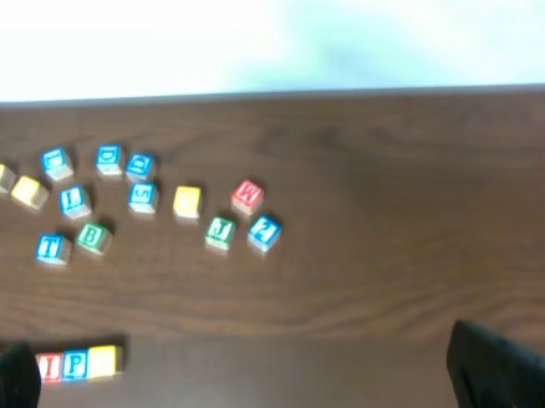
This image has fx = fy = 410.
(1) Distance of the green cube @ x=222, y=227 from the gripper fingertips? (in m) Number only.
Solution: 0.405
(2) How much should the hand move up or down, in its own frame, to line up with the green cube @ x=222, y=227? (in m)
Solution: down by 0.147
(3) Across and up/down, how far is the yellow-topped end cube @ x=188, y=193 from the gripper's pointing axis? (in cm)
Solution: left by 5.6, then down by 11.7
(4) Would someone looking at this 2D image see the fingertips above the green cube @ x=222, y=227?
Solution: no
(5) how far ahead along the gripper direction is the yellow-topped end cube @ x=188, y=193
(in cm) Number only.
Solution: 41.3
